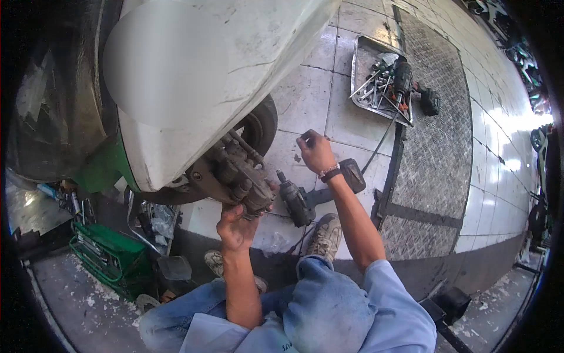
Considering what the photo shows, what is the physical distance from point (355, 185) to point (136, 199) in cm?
92.2

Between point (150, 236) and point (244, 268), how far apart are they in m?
0.61

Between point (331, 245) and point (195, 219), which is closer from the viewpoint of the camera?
point (331, 245)

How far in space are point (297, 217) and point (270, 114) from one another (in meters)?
0.33

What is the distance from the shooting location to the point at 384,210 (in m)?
0.62

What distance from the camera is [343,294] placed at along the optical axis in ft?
0.65

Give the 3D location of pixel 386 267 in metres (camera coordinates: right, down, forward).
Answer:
(0.228, 0.204, 0.314)

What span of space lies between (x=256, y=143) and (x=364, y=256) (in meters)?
0.41

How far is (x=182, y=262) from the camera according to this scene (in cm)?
63.6

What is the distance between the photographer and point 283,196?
57.9cm

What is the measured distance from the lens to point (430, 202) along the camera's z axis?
613 millimetres

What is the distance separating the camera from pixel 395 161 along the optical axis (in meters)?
0.61

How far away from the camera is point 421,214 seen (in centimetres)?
61.6

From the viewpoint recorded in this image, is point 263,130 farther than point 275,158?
No

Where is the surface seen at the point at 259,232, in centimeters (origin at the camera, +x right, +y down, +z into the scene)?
(-8.8, 21.3, 64.0)

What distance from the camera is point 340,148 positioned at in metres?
0.64

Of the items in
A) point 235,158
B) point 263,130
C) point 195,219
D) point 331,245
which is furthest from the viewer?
point 195,219

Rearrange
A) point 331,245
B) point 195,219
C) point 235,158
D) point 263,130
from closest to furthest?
point 235,158 < point 263,130 < point 331,245 < point 195,219

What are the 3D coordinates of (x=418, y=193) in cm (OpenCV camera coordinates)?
(58.0, 8.0, 61.5)

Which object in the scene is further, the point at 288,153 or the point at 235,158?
the point at 288,153

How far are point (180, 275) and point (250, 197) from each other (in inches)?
28.69

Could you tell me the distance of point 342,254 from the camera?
0.63 meters

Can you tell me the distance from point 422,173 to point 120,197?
4.792 ft
